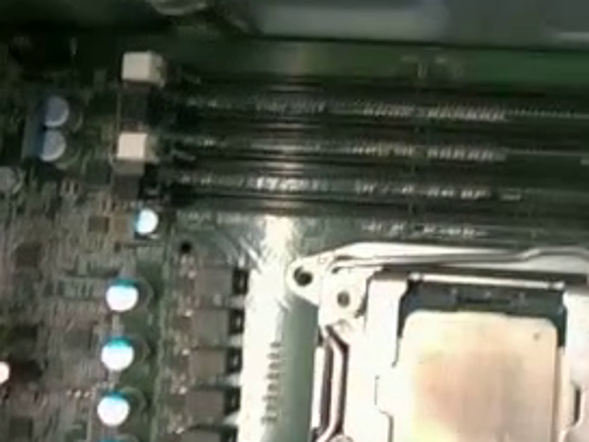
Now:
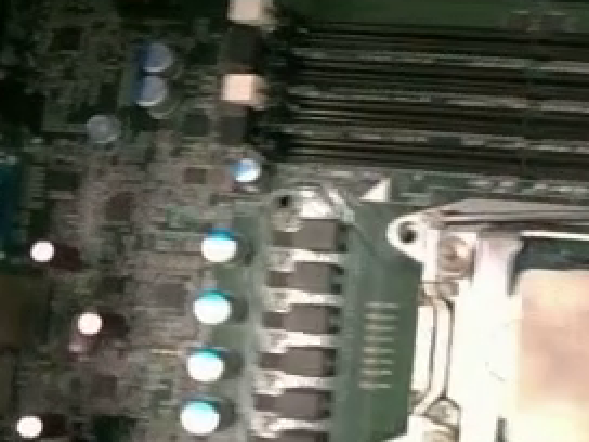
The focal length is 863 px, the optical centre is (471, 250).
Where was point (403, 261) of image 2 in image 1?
[300, 303]
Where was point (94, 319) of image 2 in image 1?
[3, 368]
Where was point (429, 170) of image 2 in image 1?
[323, 215]
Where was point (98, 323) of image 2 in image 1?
[7, 373]
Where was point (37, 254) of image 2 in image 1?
out of view
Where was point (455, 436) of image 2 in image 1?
out of view
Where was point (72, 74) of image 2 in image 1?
out of view
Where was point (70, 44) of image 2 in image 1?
out of view
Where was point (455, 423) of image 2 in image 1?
out of view
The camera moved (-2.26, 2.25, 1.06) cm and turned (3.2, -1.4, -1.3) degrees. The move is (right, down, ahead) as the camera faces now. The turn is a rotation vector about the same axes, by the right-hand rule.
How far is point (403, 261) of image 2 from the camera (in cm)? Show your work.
Same point in image 1: (300, 303)
Lens distortion: small
Without the rotation = (300, 303) rotated by (-3.2, 1.4, 1.3) degrees = (319, 348)
Shift in y = 348 - 261 = 87 px
Pixels from centre = 348 - 250 = 98 px
Depth = (focal length * move down - pixels from centre * move ahead) / shift = (863 * 2.25 - 98 * 1.06) / 87 = (1941.75 - 103.88) / 87 = 1837.87 / 87 = 21.1 cm
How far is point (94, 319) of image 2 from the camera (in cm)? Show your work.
Same point in image 1: (3, 368)
Lens distortion: small
Without the rotation = (3, 368) rotated by (-3.2, 1.4, 1.3) degrees = (23, 405)
Shift in y = 405 - 319 = 86 px
Pixels from centre = 405 - 250 = 155 px
Depth = (focal length * move down - pixels from centre * move ahead) / shift = (863 * 2.25 - 155 * 1.06) / 86 = (1941.75 - 164.3) / 86 = 1777.45 / 86 = 20.7 cm
